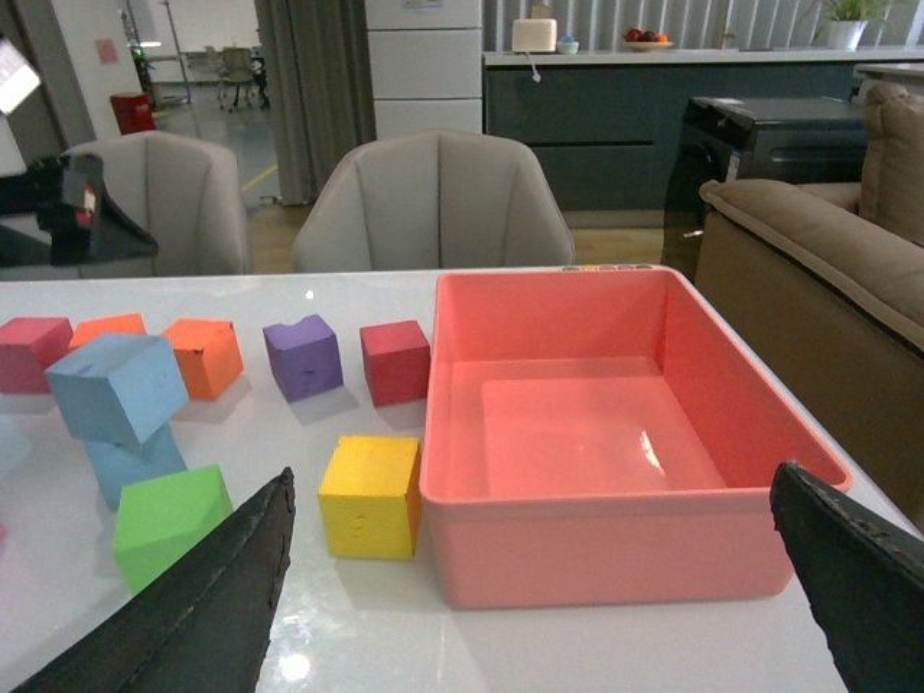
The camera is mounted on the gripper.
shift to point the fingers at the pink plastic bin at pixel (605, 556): right 3 inches; down 8 inches
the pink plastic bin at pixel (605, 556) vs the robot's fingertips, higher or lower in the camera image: lower
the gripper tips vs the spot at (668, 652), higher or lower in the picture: higher
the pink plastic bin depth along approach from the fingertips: 6 inches
